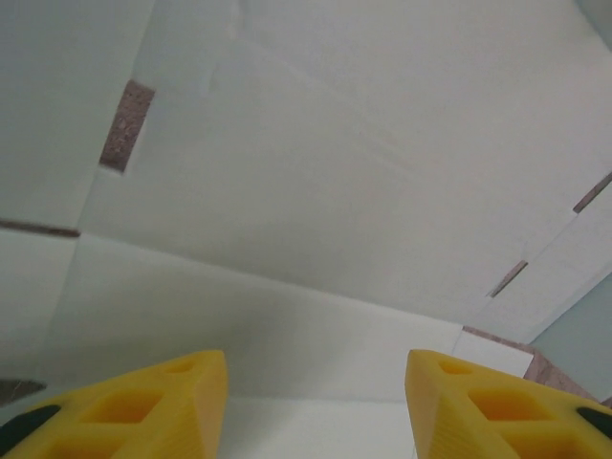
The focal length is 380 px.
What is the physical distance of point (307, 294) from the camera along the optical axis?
0.115 m

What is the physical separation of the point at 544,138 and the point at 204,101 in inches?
4.06

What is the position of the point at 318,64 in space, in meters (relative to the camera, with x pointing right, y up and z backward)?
(0.002, 0.036, -0.081)

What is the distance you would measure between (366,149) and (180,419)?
0.238 ft

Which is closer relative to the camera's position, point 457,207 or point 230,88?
point 230,88

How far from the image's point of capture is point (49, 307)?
3.24 inches

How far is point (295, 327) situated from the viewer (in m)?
0.118

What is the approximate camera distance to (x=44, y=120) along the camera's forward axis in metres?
0.068

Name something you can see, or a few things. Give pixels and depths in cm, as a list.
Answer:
- pale card (334, 191): 10.0 cm

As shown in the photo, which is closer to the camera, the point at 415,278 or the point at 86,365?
the point at 86,365

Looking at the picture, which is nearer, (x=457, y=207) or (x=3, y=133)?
(x=3, y=133)

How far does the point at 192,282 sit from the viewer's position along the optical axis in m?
0.096

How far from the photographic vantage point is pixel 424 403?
0.079 m

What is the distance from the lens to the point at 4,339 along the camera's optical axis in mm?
81

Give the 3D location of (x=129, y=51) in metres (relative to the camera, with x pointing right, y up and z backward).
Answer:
(-0.033, 0.033, -0.068)

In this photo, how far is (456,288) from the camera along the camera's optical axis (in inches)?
5.62

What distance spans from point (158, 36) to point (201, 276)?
0.055 metres

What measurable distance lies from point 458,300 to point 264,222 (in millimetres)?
92
